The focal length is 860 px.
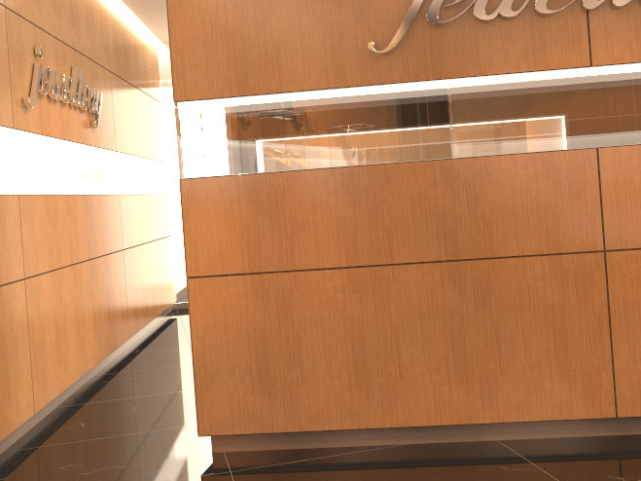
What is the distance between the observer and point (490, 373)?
4.35 meters

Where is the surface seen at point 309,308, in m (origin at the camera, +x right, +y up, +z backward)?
(-0.05, -0.35, -4.48)

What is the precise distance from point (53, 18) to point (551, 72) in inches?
151

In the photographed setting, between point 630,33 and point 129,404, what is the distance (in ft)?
13.1

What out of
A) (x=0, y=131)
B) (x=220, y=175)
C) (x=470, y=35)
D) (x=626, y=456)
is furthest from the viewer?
(x=0, y=131)

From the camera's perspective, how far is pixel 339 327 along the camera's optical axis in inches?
176

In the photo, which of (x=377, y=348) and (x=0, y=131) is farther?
(x=0, y=131)

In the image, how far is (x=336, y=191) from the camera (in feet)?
14.5

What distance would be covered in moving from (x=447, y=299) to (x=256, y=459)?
1268 mm

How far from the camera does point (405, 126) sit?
434 cm

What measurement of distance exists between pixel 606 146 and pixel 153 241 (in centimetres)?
647

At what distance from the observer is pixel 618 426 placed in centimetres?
431

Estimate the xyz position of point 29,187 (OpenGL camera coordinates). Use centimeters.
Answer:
(-185, 34, -563)

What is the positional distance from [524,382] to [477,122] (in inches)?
52.3

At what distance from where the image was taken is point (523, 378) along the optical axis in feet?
14.2

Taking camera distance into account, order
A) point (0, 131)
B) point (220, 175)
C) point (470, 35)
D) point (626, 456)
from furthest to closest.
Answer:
point (0, 131)
point (220, 175)
point (470, 35)
point (626, 456)

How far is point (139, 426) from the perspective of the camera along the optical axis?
5361mm

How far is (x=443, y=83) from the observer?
429cm

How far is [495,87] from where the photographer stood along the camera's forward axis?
13.9ft

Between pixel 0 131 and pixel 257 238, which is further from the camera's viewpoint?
pixel 0 131

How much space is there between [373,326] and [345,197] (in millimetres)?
675

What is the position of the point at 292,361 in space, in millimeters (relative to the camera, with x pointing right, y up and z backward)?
(-142, -622, -4517)

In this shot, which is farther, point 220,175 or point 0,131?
point 0,131
